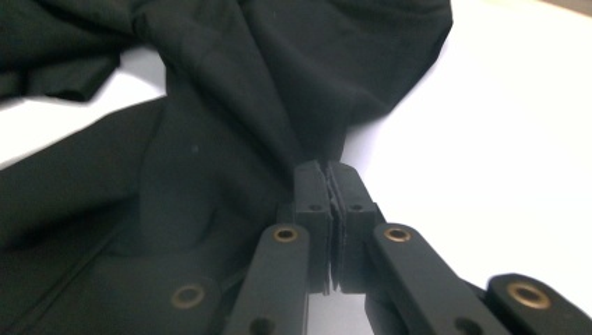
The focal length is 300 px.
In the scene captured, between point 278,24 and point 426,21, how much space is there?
0.111 m

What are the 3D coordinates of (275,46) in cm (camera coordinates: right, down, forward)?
(-1.1, -6.9, 17.3)

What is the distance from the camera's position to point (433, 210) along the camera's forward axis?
0.152m

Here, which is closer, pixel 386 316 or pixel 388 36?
pixel 386 316

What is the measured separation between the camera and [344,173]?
9.6cm

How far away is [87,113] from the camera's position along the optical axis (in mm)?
173

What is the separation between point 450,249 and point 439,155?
2.16 inches

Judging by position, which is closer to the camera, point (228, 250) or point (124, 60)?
point (228, 250)

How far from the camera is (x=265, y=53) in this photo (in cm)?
17.2

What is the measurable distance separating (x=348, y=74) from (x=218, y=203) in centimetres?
11.8

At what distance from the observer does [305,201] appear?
0.266 feet

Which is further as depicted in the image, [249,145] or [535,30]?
[535,30]

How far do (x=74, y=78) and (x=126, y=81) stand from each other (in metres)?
0.027

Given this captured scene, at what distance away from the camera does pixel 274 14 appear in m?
0.204

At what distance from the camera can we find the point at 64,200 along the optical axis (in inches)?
4.43

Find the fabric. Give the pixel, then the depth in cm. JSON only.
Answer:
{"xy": [245, 105], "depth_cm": 14.3}

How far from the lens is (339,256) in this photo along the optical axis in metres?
0.078

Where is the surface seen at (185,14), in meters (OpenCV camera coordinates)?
(-0.066, -0.091, 0.180)
